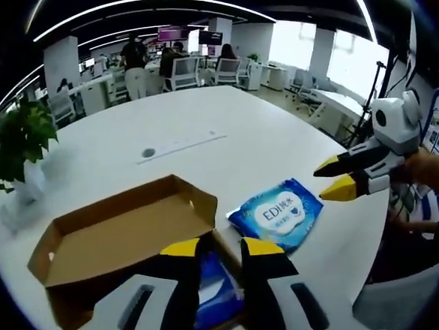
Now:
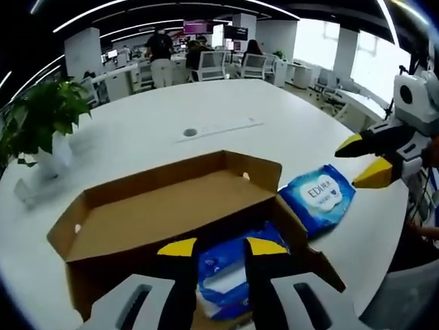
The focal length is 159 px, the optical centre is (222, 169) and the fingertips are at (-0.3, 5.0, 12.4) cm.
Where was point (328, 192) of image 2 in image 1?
[287, 212]
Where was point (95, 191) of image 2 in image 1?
[63, 220]
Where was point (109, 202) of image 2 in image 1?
[78, 229]
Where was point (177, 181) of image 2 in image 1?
[132, 207]
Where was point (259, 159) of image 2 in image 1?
[199, 190]
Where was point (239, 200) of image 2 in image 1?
[184, 231]
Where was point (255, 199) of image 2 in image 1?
[197, 232]
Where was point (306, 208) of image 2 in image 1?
[259, 233]
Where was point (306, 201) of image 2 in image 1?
[260, 225]
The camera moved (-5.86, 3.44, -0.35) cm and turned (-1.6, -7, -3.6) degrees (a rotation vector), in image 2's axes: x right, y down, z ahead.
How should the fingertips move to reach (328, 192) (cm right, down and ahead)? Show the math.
Same point in image 1: (287, 212)
Lens distortion: large, but it has little effect on this depth
With the camera's turn undone = (287, 212) rotated by (1.6, 7, 3.6) degrees = (307, 214)
Shift in y = 214 − 192 = 22 px
Pixels from centre = 214 − 169 = 45 px
Depth = (focal length × move down − pixels from centre × move ahead) ÷ shift = (159 × 3.44 − 45 × (-0.35)) ÷ 22 = (546.96 − (-15.75)) ÷ 22 = 562.71 ÷ 22 = 25.6 cm
Right of the camera ≈ 20.5 cm
Down from the camera ≈ 4.4 cm
From the fingertips = (right, down, depth) − fingertips = (20.5, 4.4, 25.6) − (-0.3, 5.0, 12.4) = (20.8, -0.6, 13.2) cm
If I closed now, would that point be between the fingertips? no
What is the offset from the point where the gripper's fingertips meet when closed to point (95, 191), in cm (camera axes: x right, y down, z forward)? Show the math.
Same point in image 1: (63, 220)
Lens distortion: too large to triangulate
Estimated depth ≈ 22.2 cm
Right of the camera ≈ -23.5 cm
Down from the camera ≈ 4.1 cm
From the fingertips = (right, down, depth) − fingertips = (-23.5, 4.1, 22.2) − (-0.3, 5.0, 12.4) = (-23.2, -0.9, 9.8) cm
If I closed now, would that point be between the fingertips? no
